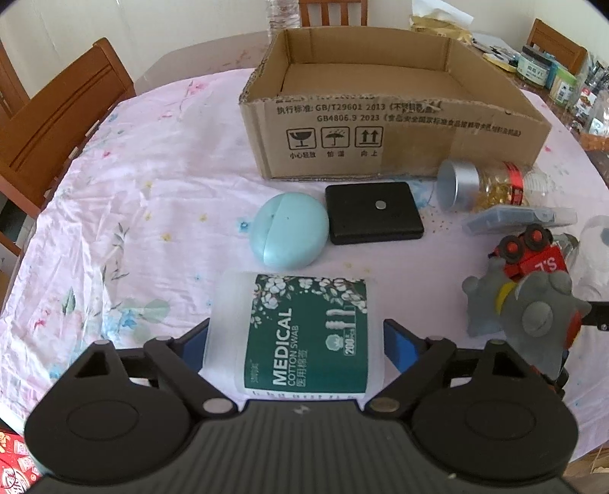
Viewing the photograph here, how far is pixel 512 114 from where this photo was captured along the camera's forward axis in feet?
0.48

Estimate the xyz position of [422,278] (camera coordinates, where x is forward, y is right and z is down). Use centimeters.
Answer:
(17.6, 8.1, 1.5)

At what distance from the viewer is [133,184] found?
0.25 metres

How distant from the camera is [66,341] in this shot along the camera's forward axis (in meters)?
0.17

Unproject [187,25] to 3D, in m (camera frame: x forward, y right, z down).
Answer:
(0.903, -0.523, -1.062)

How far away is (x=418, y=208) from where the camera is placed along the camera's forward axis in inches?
8.10

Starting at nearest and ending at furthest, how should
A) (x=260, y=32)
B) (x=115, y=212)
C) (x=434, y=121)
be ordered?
(x=434, y=121), (x=115, y=212), (x=260, y=32)

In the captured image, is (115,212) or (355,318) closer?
(355,318)

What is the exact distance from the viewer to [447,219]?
0.20m

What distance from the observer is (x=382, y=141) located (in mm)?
188

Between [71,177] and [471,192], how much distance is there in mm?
447

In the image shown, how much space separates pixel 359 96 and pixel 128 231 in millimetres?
212

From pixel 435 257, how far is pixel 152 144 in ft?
1.03

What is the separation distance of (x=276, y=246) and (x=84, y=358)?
4.99 inches

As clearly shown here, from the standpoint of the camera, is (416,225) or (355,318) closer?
(355,318)

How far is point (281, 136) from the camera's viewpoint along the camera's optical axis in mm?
189

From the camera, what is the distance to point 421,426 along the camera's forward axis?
0.162 feet

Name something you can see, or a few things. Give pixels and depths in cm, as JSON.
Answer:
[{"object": "translucent cotton swab box", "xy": [305, 334], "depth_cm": 12.1}, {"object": "capsule bottle", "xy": [491, 182], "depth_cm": 16.6}, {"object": "black flat case", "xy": [375, 210], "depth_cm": 19.7}, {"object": "teal round case", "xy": [291, 227], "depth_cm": 17.9}]
